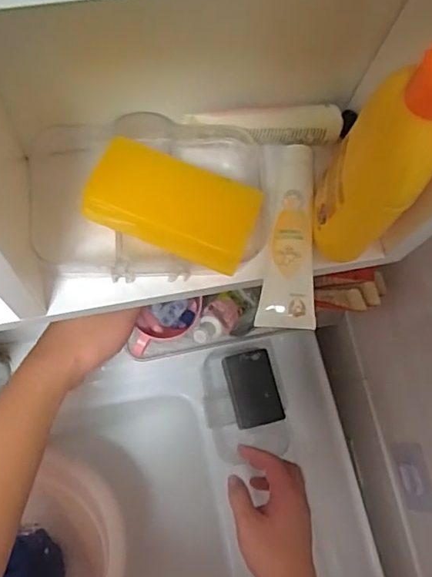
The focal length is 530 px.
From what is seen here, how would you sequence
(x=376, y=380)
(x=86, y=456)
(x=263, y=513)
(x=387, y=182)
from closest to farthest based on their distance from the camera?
(x=387, y=182), (x=263, y=513), (x=376, y=380), (x=86, y=456)

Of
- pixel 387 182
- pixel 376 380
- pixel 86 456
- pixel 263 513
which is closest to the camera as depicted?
pixel 387 182

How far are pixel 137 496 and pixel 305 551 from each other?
0.294 m

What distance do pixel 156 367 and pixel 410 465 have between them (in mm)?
319

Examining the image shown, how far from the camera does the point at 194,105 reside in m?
0.325

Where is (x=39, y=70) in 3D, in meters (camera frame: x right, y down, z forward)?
(-0.094, -0.117, 0.281)

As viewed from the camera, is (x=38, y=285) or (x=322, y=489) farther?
(x=322, y=489)

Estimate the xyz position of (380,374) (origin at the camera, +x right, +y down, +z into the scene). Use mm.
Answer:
(175, 91, 579)

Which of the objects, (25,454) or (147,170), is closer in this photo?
(147,170)

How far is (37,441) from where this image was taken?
1.241 feet

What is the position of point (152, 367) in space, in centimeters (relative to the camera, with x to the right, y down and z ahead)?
(-8.3, 10.4, 69.2)

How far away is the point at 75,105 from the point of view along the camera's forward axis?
30.2cm

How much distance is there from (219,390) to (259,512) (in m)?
0.179

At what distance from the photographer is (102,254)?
1.048 ft

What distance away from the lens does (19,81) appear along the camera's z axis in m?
0.277

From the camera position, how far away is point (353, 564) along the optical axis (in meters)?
0.590

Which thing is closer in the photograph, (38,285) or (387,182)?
(387,182)

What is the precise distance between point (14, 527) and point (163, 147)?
0.271 metres

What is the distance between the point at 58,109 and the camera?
0.973ft

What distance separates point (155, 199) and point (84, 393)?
494mm

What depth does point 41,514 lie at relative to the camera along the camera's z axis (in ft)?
2.191

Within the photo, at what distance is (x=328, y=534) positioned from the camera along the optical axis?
61.2cm

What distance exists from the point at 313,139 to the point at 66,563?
588mm
